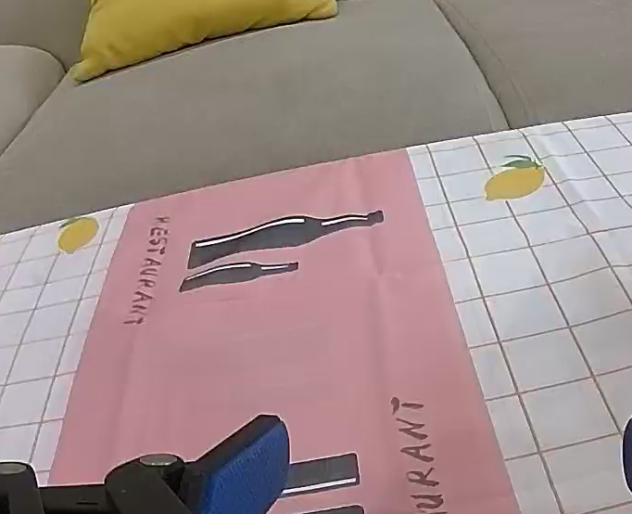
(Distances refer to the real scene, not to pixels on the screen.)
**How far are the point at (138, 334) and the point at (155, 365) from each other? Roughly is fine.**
It comes to 5 cm.

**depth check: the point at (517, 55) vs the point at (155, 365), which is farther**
The point at (517, 55) sits farther back.

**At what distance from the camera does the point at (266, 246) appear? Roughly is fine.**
Close to 60 cm.

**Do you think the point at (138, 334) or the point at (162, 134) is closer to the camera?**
The point at (138, 334).

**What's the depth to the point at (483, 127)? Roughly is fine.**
Roughly 73 cm.

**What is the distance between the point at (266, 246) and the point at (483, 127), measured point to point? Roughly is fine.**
Around 29 cm, point to point.

